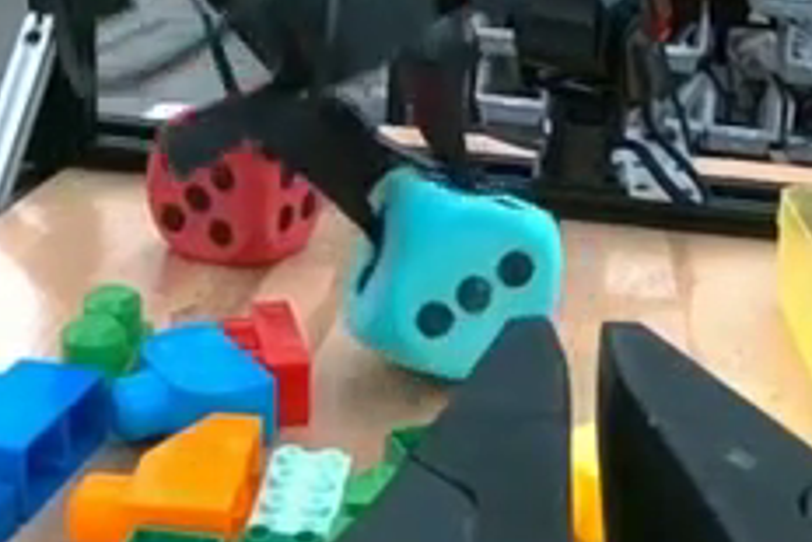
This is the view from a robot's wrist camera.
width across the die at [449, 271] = 9.4 cm.
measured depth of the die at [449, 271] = 51.2 cm.
